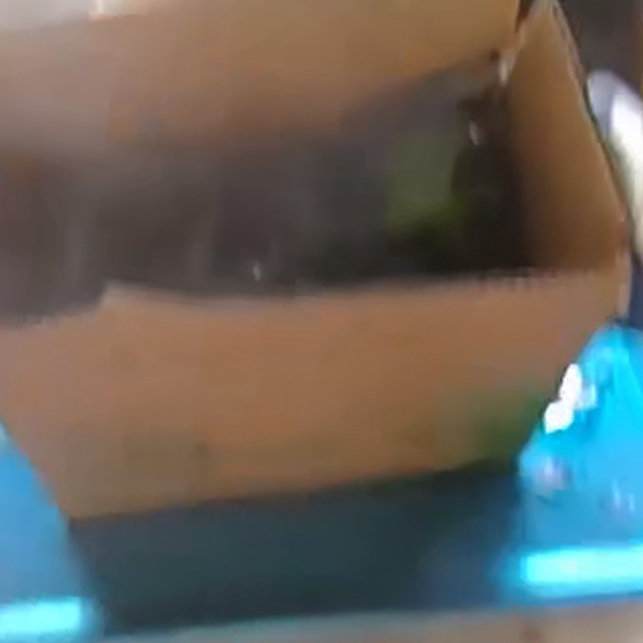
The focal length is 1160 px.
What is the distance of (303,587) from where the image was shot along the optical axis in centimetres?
45.9

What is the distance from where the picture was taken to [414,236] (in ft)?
1.27

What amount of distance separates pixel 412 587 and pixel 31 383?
0.19 metres

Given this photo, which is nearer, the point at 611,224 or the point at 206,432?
the point at 611,224

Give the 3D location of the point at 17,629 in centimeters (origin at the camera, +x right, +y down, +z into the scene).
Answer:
(-10.9, 10.9, 42.2)

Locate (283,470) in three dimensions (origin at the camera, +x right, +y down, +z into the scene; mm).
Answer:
(-14, 52, 417)

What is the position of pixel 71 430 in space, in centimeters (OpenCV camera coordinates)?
(-7.6, 3.3, 35.6)

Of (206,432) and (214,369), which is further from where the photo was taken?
(206,432)

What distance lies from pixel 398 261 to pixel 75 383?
0.393 ft

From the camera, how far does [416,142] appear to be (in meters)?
0.38

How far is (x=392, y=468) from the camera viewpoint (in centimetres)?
43.1

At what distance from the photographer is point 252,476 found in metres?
0.42

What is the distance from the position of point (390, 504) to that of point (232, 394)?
131mm

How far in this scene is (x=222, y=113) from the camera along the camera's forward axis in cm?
39.4

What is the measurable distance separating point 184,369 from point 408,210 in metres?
0.10

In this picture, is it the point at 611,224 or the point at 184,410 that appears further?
the point at 184,410

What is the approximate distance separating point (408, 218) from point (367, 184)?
1.8 centimetres

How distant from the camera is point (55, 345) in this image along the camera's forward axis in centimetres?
31.4

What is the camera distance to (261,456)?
0.40m

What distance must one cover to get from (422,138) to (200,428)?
0.12 metres

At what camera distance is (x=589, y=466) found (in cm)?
46.0
